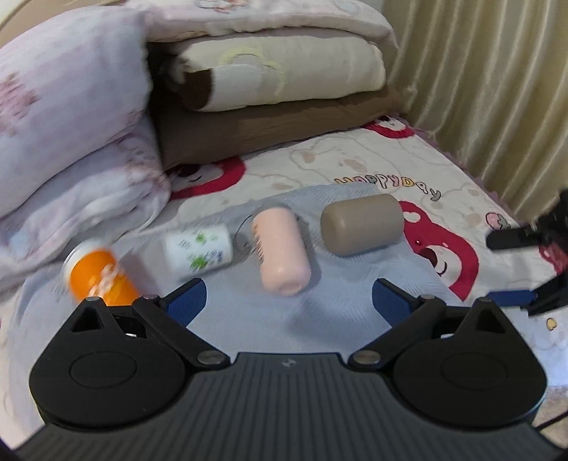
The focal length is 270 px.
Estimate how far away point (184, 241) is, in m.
0.293
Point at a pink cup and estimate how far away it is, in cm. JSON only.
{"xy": [282, 257], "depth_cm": 30.2}
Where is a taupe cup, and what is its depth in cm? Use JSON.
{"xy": [362, 229], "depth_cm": 33.4}
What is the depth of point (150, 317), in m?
0.077
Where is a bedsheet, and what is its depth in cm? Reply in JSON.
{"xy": [391, 167], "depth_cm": 57.1}
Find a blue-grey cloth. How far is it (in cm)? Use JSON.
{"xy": [320, 319], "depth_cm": 30.3}
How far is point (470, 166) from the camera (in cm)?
79.9
